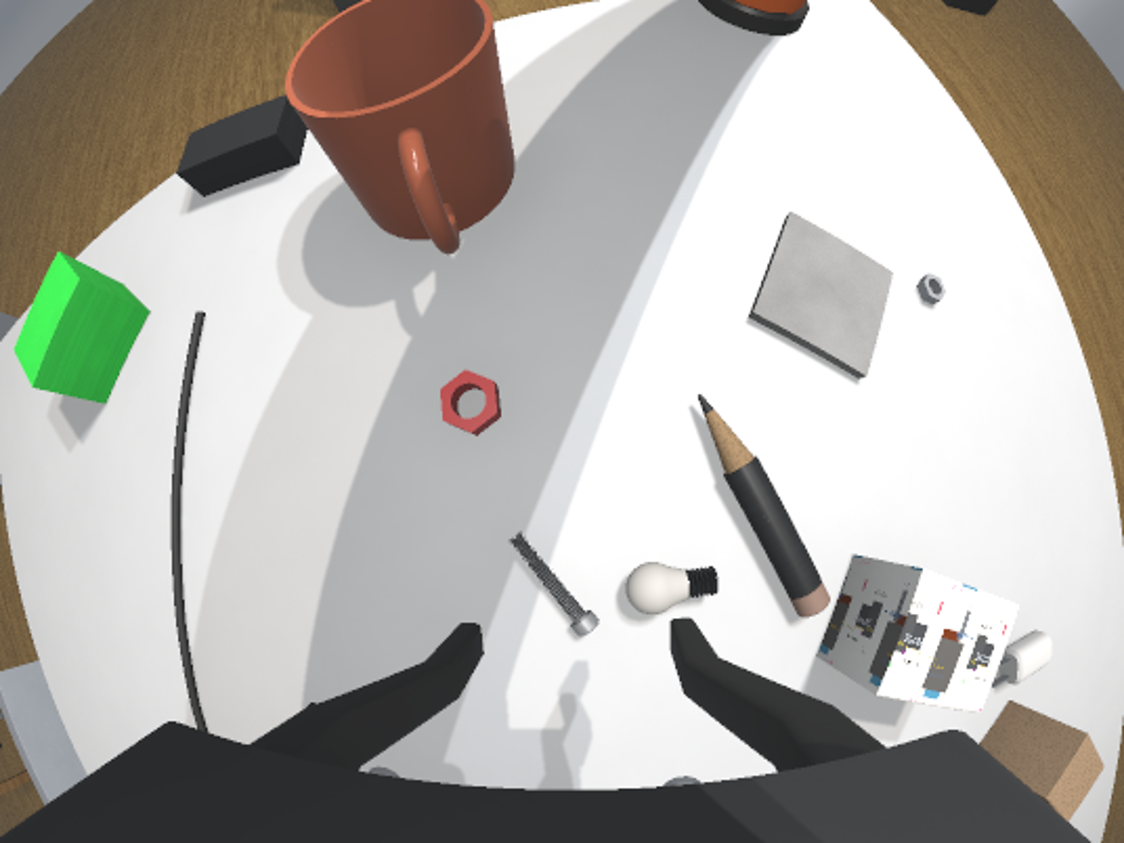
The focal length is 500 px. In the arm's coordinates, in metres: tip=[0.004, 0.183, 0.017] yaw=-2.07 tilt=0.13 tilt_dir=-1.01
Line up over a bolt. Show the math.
Bolt: at (556, 588)
Where the gripper would land: (574, 576)
Offset right in the image ≈ -0.008 m
Offset up in the image ≈ -0.003 m
Image right, in the arm's axes = (cos(yaw), sin(yaw)) = (cos(-2.07), sin(-2.07)) = (-0.479, -0.878)
Image up, in the arm's axes = (-sin(yaw), cos(yaw)) = (0.878, -0.479)
Move = offset right × image right + offset up × image up = -0.008 × (-0.479, -0.878) + (-0.003) × (0.878, -0.479) = (0.001, 0.008) m
Goal = tip + move = (0.004, 0.183) + (0.001, 0.008) = (0.005, 0.191) m
Distance to move = √(0.001² + 0.008²) = 0.008 m
Already lined up (within 0.02 m)? 0.008 < 0.02, so yes
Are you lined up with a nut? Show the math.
Nut: at (456, 393)
Where the gripper would land: (574, 576)
Offset right in the image ≈ -0.052 m
Offset up in the image ≈ 0.088 m
Image right, in the arm's axes = (cos(yaw), sin(yaw)) = (cos(-2.07), sin(-2.07)) = (-0.479, -0.878)
Image up, in the arm's axes = (-sin(yaw), cos(yaw)) = (0.878, -0.479)
Move = offset right × image right + offset up × image up = -0.052 × (-0.479, -0.878) + 0.088 × (0.878, -0.479) = (0.102, 0.004) m
Goal = tip + move = (0.004, 0.183) + (0.102, 0.004) = (0.106, 0.187) m
Distance to move = √(0.102² + 0.004²) = 0.102 m
Lined up (within 0.02 m)? 0.102 ≥ 0.02, so no
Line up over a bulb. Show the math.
Bulb: at (667, 586)
Where the gripper would land: (574, 576)
Offset right in the image ≈ 0.041 m
Offset up in the image ≈ -0.002 m
Image right, in the arm's axes = (cos(yaw), sin(yaw)) = (cos(-2.07), sin(-2.07)) = (-0.479, -0.878)
Image up, in the arm's axes = (-sin(yaw), cos(yaw)) = (0.878, -0.479)
Move = offset right × image right + offset up × image up = 0.041 × (-0.479, -0.878) + (-0.002) × (0.878, -0.479) = (-0.021, -0.035) m
Goal = tip + move = (0.004, 0.183) + (-0.021, -0.035) = (-0.017, 0.148) m
Distance to move = √((-0.021)² + (-0.035)²) = 0.041 m
Already lined up (within 0.02 m)? 0.041 ≥ 0.02, so no
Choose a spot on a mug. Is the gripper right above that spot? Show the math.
Mug: at (443, 114)
Where the gripper would land: (574, 576)
Offset right in the image ≈ -0.045 m
Offset up in the image ≈ 0.184 m
Image right, in the arm's axes = (cos(yaw), sin(yaw)) = (cos(-2.07), sin(-2.07)) = (-0.479, -0.878)
Image up, in the arm's axes = (-sin(yaw), cos(yaw)) = (0.878, -0.479)
Move = offset right × image right + offset up × image up = -0.045 × (-0.479, -0.878) + 0.184 × (0.878, -0.479) = (0.183, -0.049) m
Goal = tip + move = (0.004, 0.183) + (0.183, -0.049) = (0.187, 0.134) m
Distance to move = √(0.183² + (-0.049)²) = 0.189 m
Lined up (within 0.02 m)? 0.189 ≥ 0.02, so no
